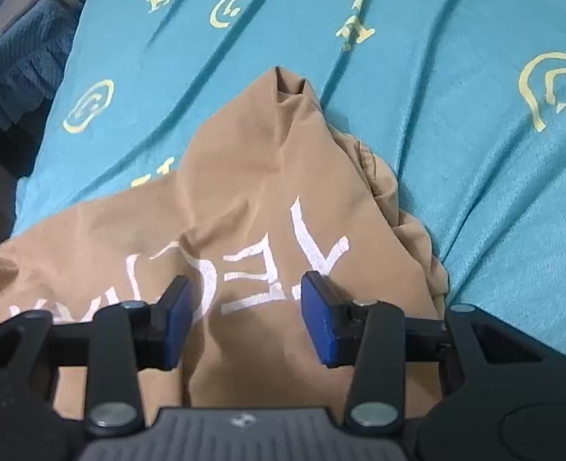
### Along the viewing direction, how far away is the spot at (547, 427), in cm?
5.2 cm

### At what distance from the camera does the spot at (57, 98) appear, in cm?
54.4 cm

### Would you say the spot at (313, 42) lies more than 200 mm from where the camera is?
Yes

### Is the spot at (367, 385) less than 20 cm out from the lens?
Yes

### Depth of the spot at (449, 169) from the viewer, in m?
0.230 m

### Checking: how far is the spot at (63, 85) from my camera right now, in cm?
55.8 cm

